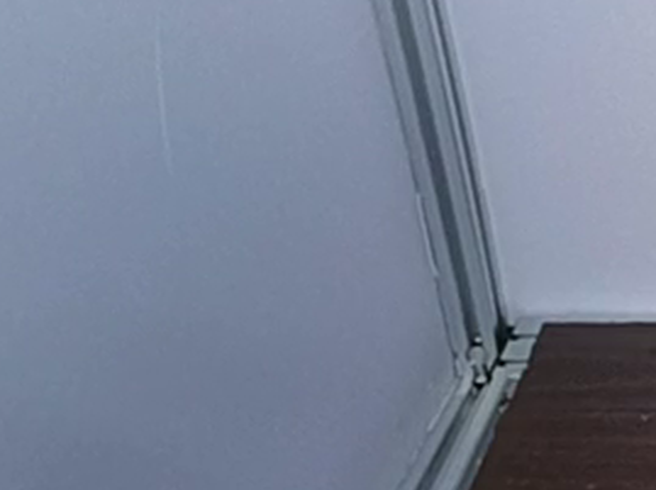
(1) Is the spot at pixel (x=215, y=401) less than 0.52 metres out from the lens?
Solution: yes
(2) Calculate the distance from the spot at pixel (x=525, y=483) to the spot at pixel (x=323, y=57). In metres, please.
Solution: about 0.221 metres
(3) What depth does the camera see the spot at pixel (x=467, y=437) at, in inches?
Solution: about 15.9 inches
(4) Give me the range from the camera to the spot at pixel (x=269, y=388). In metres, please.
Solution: about 0.329 metres
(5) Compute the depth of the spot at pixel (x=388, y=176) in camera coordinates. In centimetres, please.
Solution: about 44.4 centimetres
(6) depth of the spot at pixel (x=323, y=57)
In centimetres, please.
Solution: about 39.0 centimetres
